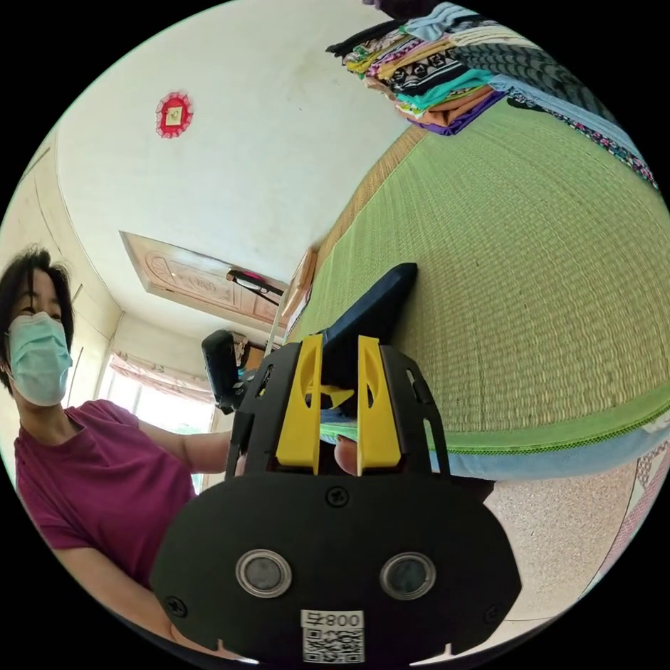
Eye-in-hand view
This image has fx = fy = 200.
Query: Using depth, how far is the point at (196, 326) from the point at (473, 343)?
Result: 391.6cm
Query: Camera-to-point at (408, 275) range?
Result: 33.7cm
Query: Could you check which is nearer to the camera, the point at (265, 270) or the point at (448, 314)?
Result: the point at (448, 314)
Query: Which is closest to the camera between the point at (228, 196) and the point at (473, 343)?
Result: the point at (473, 343)
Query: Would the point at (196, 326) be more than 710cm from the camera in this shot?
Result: no
